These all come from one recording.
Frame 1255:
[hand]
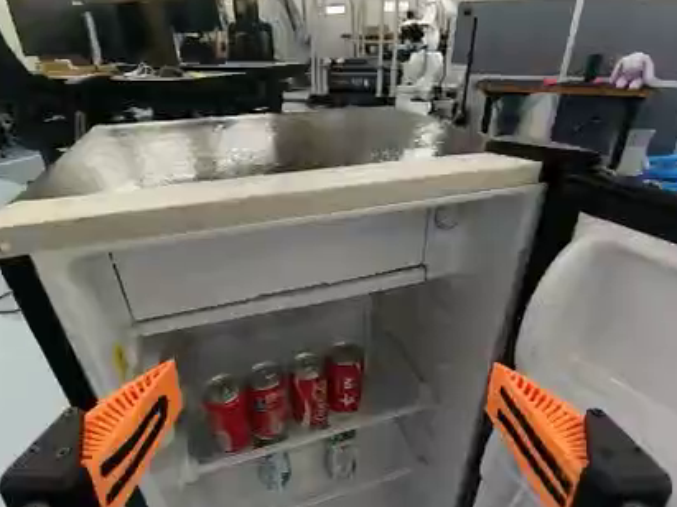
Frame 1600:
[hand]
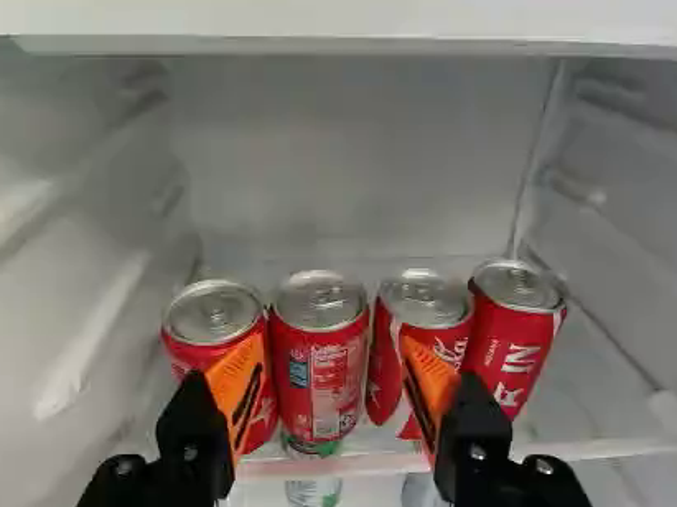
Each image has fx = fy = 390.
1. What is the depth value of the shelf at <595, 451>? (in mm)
about 249 mm
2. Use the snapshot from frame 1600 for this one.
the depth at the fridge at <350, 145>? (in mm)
about 408 mm
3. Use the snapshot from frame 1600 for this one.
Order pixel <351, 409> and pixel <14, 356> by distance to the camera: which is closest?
pixel <14, 356>
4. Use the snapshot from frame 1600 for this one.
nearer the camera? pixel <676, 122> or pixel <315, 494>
pixel <676, 122>
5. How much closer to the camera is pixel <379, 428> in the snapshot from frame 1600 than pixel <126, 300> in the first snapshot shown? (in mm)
125 mm
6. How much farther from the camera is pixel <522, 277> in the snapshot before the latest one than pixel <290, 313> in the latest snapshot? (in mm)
205 mm
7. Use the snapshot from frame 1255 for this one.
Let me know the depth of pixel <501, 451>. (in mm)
about 439 mm
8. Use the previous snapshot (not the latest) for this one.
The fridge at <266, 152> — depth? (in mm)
about 405 mm
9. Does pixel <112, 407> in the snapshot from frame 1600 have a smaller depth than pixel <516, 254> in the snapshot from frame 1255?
yes
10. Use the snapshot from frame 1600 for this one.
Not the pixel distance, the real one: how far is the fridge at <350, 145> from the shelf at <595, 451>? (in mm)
about 327 mm
